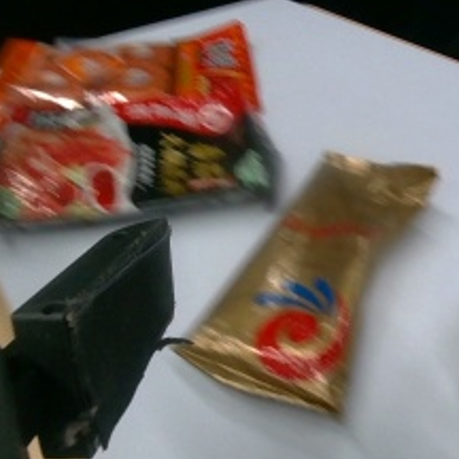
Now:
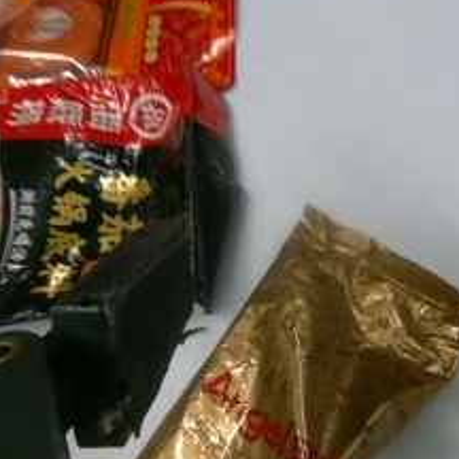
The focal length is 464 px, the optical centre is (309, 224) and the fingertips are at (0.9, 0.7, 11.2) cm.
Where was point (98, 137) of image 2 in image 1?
[185, 126]
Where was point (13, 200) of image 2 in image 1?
[139, 151]
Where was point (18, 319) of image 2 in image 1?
[155, 204]
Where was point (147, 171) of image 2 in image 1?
[217, 145]
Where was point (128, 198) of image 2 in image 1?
[209, 155]
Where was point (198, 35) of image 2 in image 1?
[232, 85]
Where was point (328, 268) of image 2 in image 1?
[345, 178]
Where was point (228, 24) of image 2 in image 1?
[251, 81]
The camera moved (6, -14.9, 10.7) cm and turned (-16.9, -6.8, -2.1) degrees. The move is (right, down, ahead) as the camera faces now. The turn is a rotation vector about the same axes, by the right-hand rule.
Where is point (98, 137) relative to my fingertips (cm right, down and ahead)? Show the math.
In image 1: (185, 126)
Lens distortion: small
With the camera's turn undone = (185, 126) rotated by (16.9, 6.8, 2.1) degrees = (239, -31)
Parallax in y = -31 - 137 = -168 px
Pixels from centre = -31 - 224 = -255 px
Depth = (focal length * move down - pixels from centre * move ahead) / parallax = (464 * (-14.9) - (-255) * 10.7) / (-168) = (-6913.6 - (-2728.5)) / (-168) = -4185.1 / (-168) = 24.9 cm
Right of the camera = (x - centre x) * depth / focal length = (98 - 309) * 24.9 / 464 = -11.3 cm
Down from the camera = (y - centre y) * depth / focal length = (137 - 224) * 24.9 / 464 = -4.7 cm
From the fingertips = (right, down, depth) - fingertips = (-11.3, -4.7, 24.9) - (0.9, 0.7, 11.2) = (-12.2, -5.4, 13.7) cm
Between the fingers? no
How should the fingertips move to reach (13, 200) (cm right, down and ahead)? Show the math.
In image 1: (139, 151)
Lens distortion: small
With the camera's turn undone = (139, 151) rotated by (16.9, 6.8, 2.1) degrees = (192, -1)
Parallax in y = -1 - 200 = -201 px
Pixels from centre = -1 - 224 = -225 px
Depth = (focal length * move down - pixels from centre * move ahead) / parallax = (464 * (-14.9) - (-225) * 10.7) / (-201) = (-6913.6 - (-2407.5)) / (-201) = -4506.1 / (-201) = 22.4 cm
Right of the camera = (x - centre x) * depth / focal length = (13 - 309) * 22.4 / 464 = -14.3 cm
Down from the camera = (y - centre y) * depth / focal length = (200 - 224) * 22.4 / 464 = -1.2 cm
From the fingertips = (right, down, depth) - fingertips = (-14.3, -1.2, 22.4) - (0.9, 0.7, 11.2) = (-15.2, -1.9, 11.2) cm
Between the fingers? no
